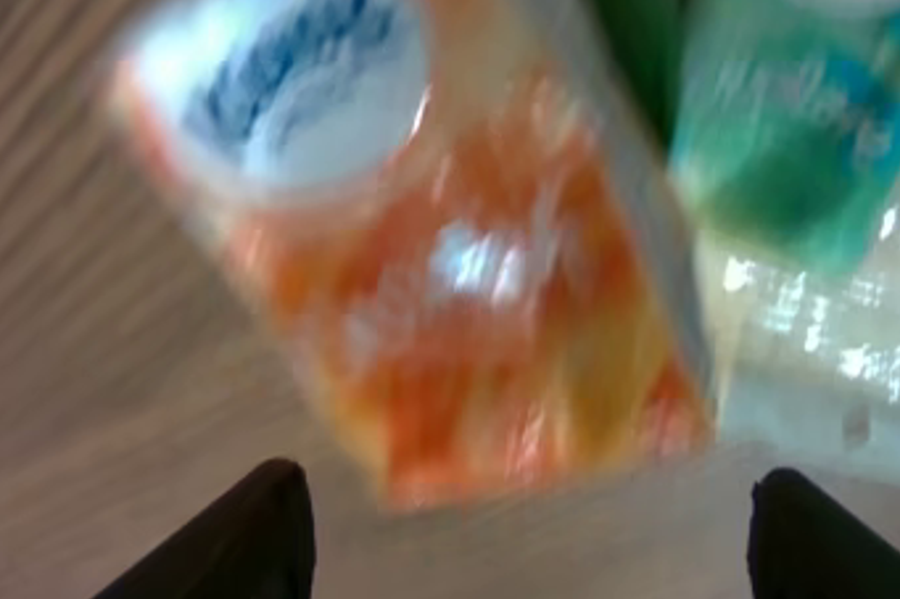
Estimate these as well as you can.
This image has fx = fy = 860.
[request] Compute the distance between the fingertips and the packet near (373, 109). (in centimetres)
[reply] Distance from the fingertips to the packet near (373, 109): 4.8 centimetres.
